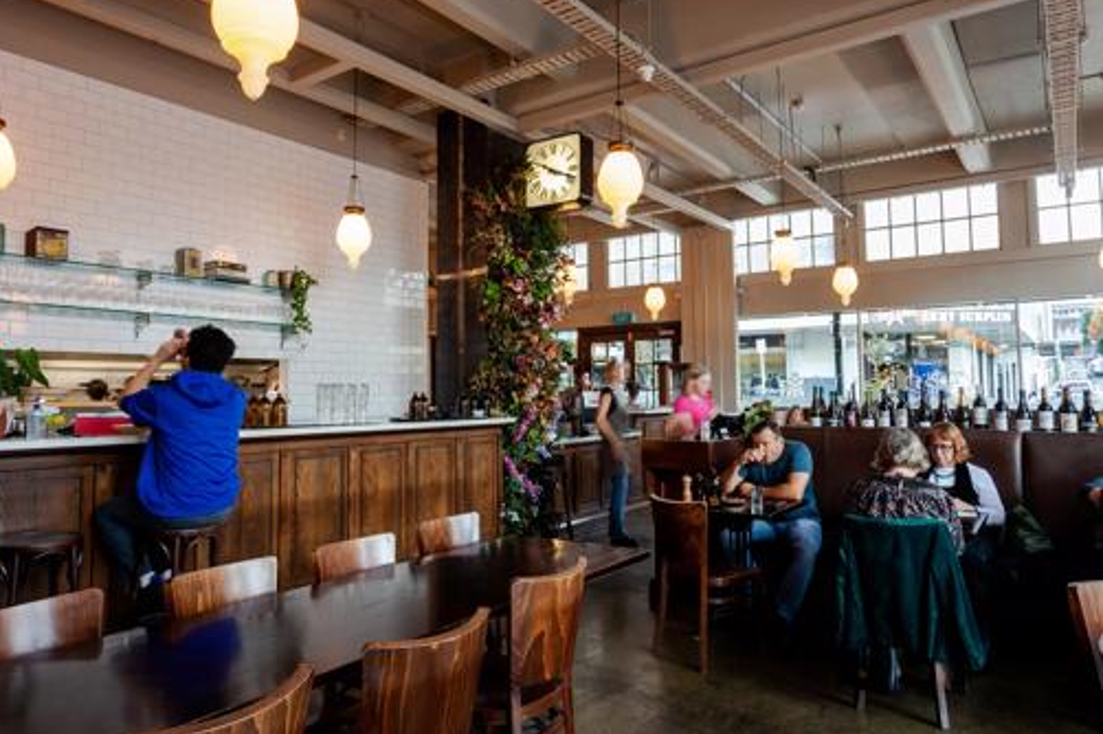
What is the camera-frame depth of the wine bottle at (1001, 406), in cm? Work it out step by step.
Edge pixels: (1001, 387), (1001, 430)
Actual span across the view ≈ 31.8 cm
Apparent span = 430 − 387 = 43 px
Focal length ≈ 740 px
Depth = focal length × actual span / apparent span = 740 × 31.8 / 43 = 547.3 cm
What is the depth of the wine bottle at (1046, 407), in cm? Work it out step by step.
Edge pixels: (1044, 389), (1046, 431)
Actual span across the view ≈ 29.7 cm
Apparent span = √((1046 − 1044)² + (431 − 389)²) = 42 px
Depth = focal length × actual span / apparent span = 740 × 29.7 / 42 = 523.3 cm
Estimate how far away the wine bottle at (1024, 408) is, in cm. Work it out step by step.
Edge pixels: (1023, 390), (1023, 432)
Actual span across the view ≈ 30.9 cm
Apparent span = 432 − 390 = 42 px
Depth = focal length × actual span / apparent span = 740 × 30.9 / 42 = 544.4 cm
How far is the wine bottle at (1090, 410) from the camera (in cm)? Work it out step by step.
Edge pixels: (1090, 389), (1087, 432)
Actual span across the view ≈ 31.3 cm
Apparent span = √((1090 − 1087)² + (432 − 389)²) = 43 px
Depth = focal length × actual span / apparent span = 740 × 31.3 / 43 = 538.7 cm
